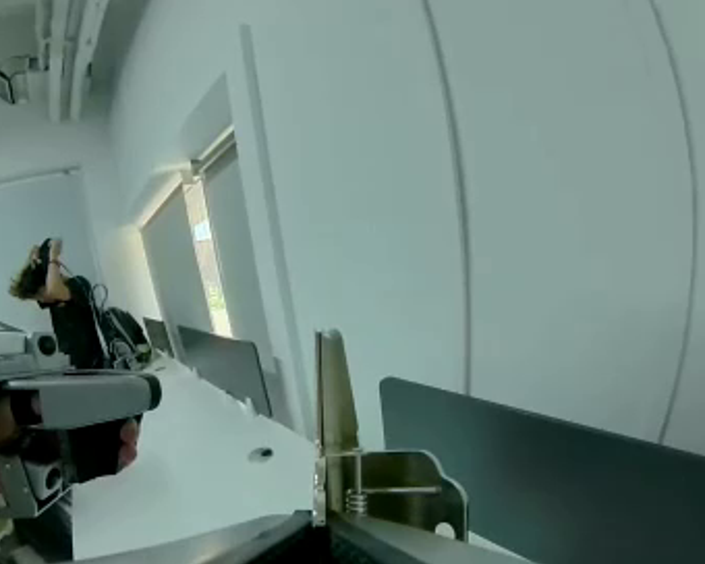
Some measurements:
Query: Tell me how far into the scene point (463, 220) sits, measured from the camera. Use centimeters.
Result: 48.0
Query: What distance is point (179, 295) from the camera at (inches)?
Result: 72.9
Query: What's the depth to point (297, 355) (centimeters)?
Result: 81.9
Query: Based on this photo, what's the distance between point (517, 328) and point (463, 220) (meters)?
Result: 0.179
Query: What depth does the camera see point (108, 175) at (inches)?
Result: 83.8
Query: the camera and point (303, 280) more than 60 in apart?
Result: No
